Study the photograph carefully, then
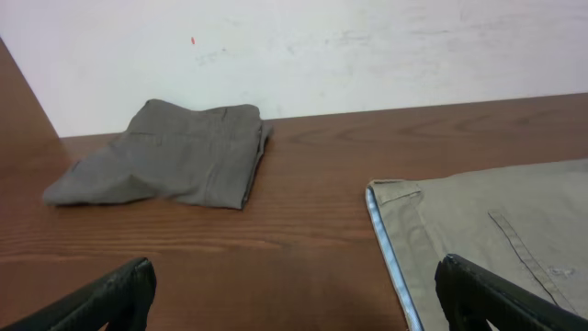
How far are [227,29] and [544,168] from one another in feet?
1.656

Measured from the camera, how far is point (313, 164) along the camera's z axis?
17.89 inches

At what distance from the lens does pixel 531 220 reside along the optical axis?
295mm

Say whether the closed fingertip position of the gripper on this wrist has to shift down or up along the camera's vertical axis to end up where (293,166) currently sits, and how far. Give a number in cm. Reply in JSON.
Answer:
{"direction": "up", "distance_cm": 3.3}

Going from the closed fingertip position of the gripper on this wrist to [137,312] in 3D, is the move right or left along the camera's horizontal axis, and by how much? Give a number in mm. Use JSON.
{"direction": "left", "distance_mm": 45}

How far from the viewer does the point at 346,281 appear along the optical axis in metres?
0.280

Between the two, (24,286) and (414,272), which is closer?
(414,272)

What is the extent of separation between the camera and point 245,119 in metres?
0.511

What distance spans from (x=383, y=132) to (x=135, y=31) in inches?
18.04

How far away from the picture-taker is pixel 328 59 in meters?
0.531

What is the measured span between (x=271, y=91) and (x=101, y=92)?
0.325 m

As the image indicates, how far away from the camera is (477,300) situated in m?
0.074

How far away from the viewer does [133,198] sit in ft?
1.352

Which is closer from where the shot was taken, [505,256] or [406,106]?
[505,256]

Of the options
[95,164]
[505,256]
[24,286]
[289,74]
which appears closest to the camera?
[505,256]

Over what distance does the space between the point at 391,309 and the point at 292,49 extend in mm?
432

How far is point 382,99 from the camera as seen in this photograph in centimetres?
57.3

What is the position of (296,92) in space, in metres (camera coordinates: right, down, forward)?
(0.001, -0.139, 0.563)

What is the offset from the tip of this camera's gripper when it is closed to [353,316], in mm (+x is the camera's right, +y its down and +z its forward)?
(49, 93, 155)

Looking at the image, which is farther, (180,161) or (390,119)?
(390,119)

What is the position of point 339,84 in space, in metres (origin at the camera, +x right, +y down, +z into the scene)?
(0.081, -0.153, 0.556)

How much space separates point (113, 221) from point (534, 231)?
48.1 centimetres

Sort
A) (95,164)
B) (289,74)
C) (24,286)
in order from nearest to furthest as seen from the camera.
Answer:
(24,286) → (95,164) → (289,74)

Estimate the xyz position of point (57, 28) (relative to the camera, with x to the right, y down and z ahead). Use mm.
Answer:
(-407, -234, 503)

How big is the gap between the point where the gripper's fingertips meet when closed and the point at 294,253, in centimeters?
22.8

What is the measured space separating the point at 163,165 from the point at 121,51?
251mm

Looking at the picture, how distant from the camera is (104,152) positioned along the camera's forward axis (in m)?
0.454
